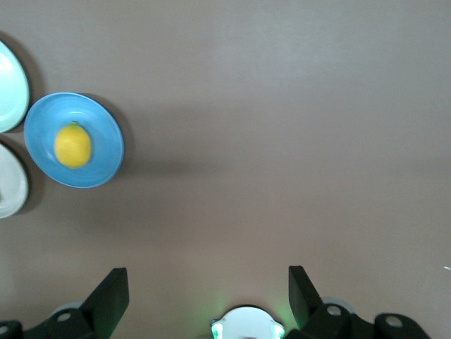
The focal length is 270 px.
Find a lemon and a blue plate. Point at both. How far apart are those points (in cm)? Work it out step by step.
Lemon: at (72, 140), depth ~ 50.7 cm
Blue plate: at (57, 109), depth ~ 53.7 cm
Difference across the image ~ 8.1 cm
Depth difference = 53.7 - 50.7 = 3.0 cm
Straight-line distance = sqrt(difference across the image**2 + depth difference**2) = sqrt(8.1**2 + 3.0**2) = 8.6 cm
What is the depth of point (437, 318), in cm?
69.2
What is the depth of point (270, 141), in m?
0.56
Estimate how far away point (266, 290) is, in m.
0.68
